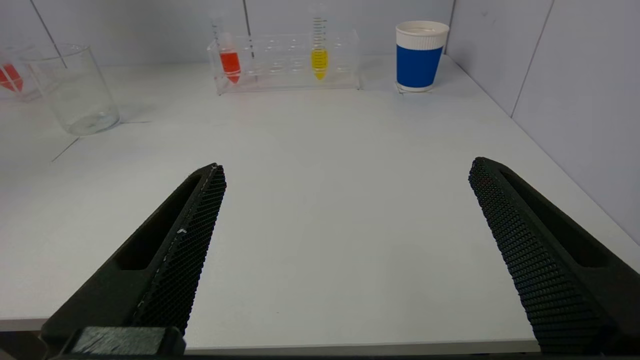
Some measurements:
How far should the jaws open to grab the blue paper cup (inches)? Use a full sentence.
Measured across, the blue paper cup comes to 2.5 in.
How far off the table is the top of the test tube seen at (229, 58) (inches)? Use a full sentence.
The top of the test tube seen at (229, 58) is 2.7 in above the table.
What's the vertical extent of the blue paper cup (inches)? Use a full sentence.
The blue paper cup rises 3.6 in from the table.
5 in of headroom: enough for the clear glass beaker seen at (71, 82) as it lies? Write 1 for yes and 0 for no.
1
